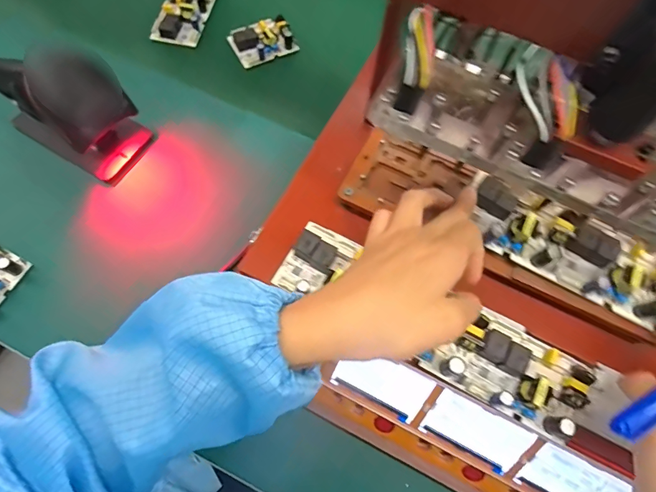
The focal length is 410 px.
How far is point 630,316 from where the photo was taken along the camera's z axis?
0.303 metres

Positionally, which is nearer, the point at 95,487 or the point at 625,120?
the point at 625,120

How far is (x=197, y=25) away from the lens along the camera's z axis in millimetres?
558

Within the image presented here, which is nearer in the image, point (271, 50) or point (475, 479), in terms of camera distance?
point (475, 479)

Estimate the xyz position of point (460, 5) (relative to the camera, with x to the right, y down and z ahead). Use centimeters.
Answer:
(7.7, -13.9, 23.6)

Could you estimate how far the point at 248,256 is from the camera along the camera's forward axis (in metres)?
0.334

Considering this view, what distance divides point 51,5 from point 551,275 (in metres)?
0.756

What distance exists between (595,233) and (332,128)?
233 millimetres

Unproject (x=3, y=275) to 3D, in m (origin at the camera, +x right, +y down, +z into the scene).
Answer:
(-0.330, 0.030, 0.409)

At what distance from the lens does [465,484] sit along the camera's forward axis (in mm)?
345

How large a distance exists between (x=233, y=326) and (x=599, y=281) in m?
0.253

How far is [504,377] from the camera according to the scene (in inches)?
11.96

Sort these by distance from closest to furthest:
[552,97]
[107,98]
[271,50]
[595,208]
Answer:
[552,97], [595,208], [107,98], [271,50]

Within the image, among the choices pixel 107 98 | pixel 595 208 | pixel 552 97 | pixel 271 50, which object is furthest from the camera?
pixel 271 50

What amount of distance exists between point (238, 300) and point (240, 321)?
0.020 meters

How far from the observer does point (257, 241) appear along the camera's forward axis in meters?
0.341

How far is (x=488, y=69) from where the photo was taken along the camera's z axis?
0.829 feet

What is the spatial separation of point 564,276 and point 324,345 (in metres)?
0.203

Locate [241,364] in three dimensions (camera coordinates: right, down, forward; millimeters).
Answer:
(-43, 59, 202)

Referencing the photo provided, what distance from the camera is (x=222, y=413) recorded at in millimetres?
234

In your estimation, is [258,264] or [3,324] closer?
[258,264]

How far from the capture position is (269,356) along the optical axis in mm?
211

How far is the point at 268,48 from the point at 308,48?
0.480 metres
